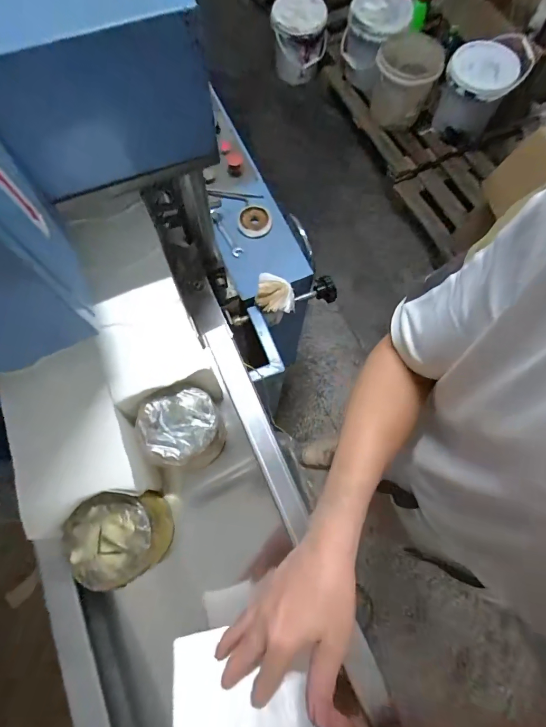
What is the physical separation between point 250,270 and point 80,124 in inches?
17.58

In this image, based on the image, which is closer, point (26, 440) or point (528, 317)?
point (528, 317)

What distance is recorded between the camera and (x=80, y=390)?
0.42 m

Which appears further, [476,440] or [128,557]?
[128,557]

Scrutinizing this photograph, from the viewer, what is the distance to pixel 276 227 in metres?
0.81

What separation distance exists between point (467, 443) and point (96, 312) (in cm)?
42.1

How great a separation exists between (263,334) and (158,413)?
35.2 cm

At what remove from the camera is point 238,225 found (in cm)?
79.5

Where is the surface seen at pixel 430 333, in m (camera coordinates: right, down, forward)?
(0.148, -0.028, 0.345)

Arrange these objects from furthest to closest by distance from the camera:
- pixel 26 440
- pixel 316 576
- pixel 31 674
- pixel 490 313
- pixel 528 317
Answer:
1. pixel 31 674
2. pixel 26 440
3. pixel 316 576
4. pixel 490 313
5. pixel 528 317

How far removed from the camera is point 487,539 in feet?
1.19

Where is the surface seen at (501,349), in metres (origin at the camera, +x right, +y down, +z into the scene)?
(0.167, -0.011, 0.268)

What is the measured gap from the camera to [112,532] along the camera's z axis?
0.39 meters

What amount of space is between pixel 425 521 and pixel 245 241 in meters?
0.62

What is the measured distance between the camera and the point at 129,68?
1.037 feet

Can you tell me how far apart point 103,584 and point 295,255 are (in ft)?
2.21

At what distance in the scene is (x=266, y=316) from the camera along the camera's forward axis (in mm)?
735

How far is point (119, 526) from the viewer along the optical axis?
1.286 ft

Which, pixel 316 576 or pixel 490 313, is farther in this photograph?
pixel 316 576

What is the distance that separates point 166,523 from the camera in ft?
1.43

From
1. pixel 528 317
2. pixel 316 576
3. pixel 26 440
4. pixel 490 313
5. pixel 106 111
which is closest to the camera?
pixel 528 317

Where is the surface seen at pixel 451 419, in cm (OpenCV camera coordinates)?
(16.8, 5.3, 34.6)

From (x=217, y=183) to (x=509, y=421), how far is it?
0.76 metres
